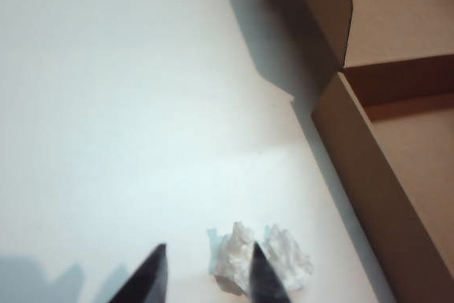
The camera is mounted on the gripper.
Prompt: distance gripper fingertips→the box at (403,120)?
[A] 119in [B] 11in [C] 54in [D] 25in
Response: [B] 11in

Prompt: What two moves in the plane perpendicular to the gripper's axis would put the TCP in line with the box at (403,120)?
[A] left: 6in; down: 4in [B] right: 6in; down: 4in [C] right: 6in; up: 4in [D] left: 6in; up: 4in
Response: [B] right: 6in; down: 4in

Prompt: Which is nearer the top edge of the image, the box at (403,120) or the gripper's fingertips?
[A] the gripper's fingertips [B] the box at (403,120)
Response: [B] the box at (403,120)

